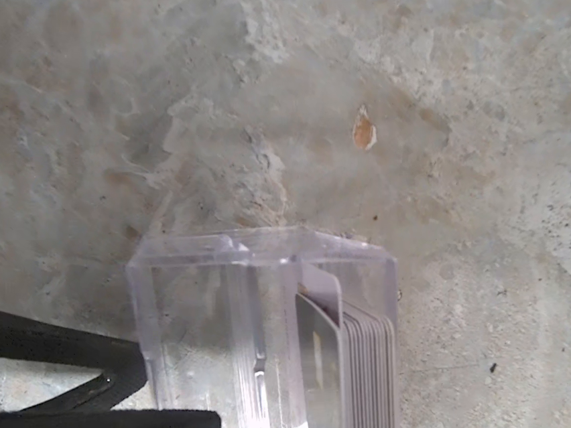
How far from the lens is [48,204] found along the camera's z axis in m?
0.174

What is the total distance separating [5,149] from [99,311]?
0.059 meters

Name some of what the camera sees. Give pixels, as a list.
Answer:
- black credit card [318, 362]
- small clear plastic box [273, 412]

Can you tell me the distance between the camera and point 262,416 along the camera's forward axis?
0.160m

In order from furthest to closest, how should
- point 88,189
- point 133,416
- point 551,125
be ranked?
point 88,189 > point 551,125 > point 133,416

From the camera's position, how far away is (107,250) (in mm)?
172

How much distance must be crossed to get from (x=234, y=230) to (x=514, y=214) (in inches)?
3.90

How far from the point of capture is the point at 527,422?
154 millimetres

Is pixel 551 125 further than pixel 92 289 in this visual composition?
No

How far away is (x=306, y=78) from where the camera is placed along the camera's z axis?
161 mm

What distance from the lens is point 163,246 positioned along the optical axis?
0.544 ft

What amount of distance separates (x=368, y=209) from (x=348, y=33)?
0.053 metres

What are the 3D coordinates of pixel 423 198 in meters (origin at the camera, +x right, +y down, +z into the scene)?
(0.048, -0.004, 0.157)

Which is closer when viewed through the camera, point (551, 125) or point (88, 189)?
point (551, 125)

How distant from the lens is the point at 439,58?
15.5cm

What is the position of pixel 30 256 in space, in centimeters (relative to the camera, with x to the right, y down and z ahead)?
(-9.0, 1.6, 17.6)

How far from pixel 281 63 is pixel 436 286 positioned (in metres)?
0.089

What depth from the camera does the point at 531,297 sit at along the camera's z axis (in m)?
0.153
